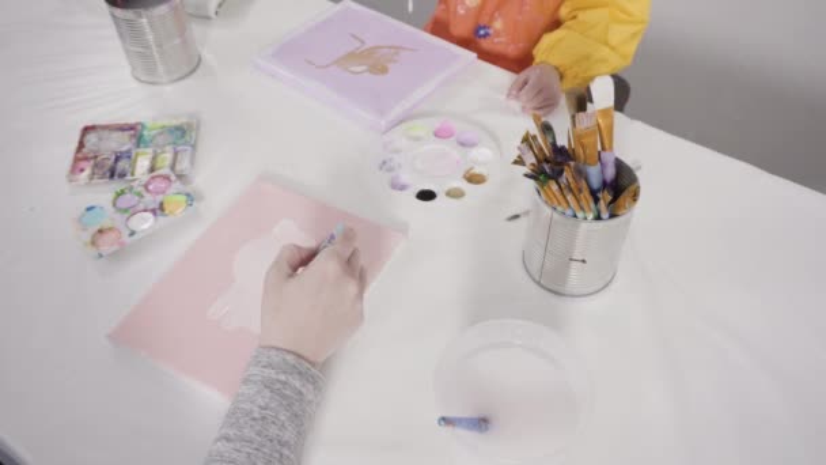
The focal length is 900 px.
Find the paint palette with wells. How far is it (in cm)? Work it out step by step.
Location: (438, 158)
Endpoints: (375, 162), (500, 155)
Apparent size = sqrt((500 - 375)^2 + (162 - 155)^2) = 125 px
Real size ≈ 14.7 cm
Distance from the camera = focal length * real size / apparent size = 900 * 14.7 / 125 = 105.8 cm
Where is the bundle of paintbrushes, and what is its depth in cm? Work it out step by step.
Location: (580, 159)
Endpoints: (575, 91), (584, 219)
Apparent size = sqrt((584 - 575)^2 + (219 - 91)^2) = 128 px
Real size ≈ 11.9 cm
Distance from the camera = focal length * real size / apparent size = 900 * 11.9 / 128 = 83.7 cm
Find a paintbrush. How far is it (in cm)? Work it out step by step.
Location: (605, 125)
Endpoints: (602, 76), (610, 186)
Apparent size = sqrt((610 - 602)^2 + (186 - 76)^2) = 110 px
Real size ≈ 10.2 cm
Distance from the camera = focal length * real size / apparent size = 900 * 10.2 / 110 = 83.5 cm
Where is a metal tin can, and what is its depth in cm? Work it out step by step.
Location: (575, 246)
Endpoints: (534, 280), (636, 181)
Apparent size = sqrt((636 - 534)^2 + (280 - 181)^2) = 142 px
Real size ≈ 13.8 cm
Distance from the camera = focal length * real size / apparent size = 900 * 13.8 / 142 = 87.5 cm
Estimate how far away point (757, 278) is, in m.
0.922
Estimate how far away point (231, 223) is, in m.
0.980
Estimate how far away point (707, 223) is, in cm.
97.2
